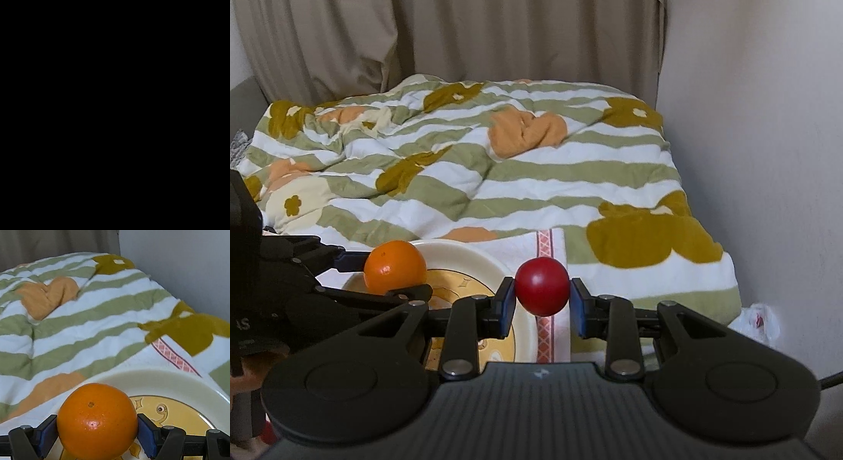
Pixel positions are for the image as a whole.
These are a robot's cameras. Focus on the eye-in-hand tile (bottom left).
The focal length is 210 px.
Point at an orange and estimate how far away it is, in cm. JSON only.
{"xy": [96, 422], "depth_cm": 12.1}
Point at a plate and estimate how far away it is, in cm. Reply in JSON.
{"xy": [181, 379], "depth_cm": 19.4}
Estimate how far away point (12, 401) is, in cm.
41.6
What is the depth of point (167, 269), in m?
0.810
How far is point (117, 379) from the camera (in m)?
0.199
